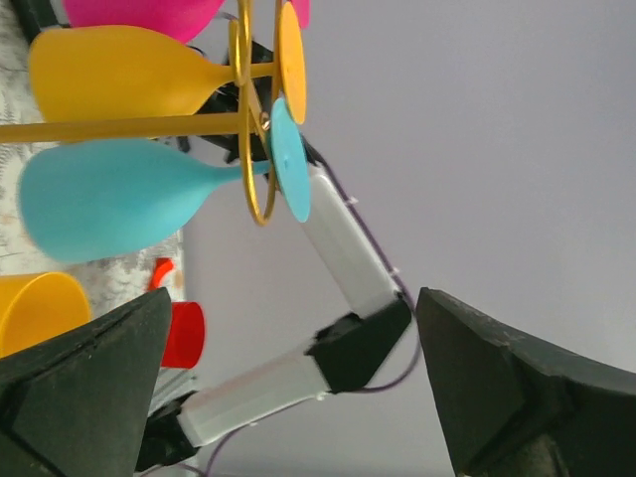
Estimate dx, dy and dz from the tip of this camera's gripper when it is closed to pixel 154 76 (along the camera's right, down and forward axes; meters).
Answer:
(-0.096, -0.124, 0.120)

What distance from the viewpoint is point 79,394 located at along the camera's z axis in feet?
0.274

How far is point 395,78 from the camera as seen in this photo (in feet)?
2.617

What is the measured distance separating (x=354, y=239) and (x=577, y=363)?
0.388 metres

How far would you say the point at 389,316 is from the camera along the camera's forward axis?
458 millimetres

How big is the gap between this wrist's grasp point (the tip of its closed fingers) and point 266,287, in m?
0.718

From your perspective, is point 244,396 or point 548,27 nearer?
point 244,396

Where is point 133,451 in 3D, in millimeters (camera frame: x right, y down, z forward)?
(-50, 57, 111)

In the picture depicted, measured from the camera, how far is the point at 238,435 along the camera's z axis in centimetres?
87.8

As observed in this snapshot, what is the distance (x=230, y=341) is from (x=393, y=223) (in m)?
0.407

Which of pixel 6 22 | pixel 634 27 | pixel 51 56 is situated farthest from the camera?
pixel 634 27

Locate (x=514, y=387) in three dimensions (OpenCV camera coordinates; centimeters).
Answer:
(3.8, 2.9, 8.3)

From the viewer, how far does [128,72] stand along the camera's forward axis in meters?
0.265

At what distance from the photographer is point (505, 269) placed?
0.793 meters

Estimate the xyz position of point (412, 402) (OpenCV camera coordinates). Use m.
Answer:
(0.183, 0.318, 0.828)

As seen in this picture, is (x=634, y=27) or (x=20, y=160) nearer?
(x=20, y=160)

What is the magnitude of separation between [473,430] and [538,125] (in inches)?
31.28

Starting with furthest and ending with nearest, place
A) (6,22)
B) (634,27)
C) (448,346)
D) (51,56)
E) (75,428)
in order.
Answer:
(634,27), (6,22), (51,56), (448,346), (75,428)

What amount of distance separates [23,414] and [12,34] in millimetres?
543

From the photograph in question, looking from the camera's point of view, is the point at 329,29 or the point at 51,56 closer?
the point at 51,56

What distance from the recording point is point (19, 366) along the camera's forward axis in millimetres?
77

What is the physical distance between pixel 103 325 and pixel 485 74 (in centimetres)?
82.5

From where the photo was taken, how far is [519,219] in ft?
2.573

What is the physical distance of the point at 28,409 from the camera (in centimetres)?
6.8

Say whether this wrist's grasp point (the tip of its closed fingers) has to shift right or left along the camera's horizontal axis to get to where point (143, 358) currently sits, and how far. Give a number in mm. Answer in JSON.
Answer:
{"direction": "left", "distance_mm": 41}

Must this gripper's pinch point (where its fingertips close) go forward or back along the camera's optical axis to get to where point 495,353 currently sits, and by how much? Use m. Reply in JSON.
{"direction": "back", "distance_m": 0.058}

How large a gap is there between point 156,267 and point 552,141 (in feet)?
2.398
